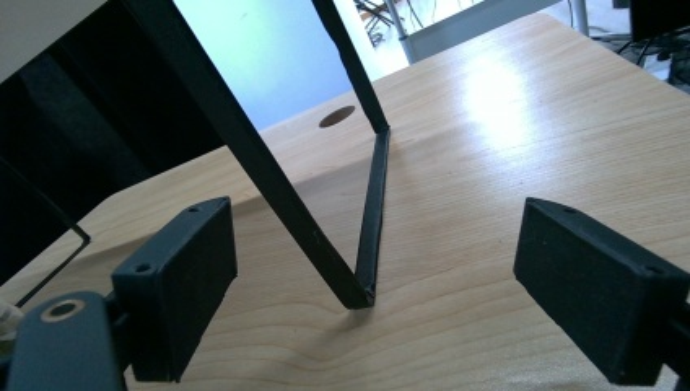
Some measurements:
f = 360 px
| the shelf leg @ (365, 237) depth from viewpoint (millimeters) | 211 |
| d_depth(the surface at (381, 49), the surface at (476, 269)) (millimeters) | 2977 |
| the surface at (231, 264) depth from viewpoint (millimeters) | 93 |
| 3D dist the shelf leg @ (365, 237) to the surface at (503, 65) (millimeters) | 232 |
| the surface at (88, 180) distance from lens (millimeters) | 1414 |
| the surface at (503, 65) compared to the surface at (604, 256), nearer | surface at (604, 256) |
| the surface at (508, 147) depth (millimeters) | 224 |
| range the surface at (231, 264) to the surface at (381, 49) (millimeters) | 3333 |
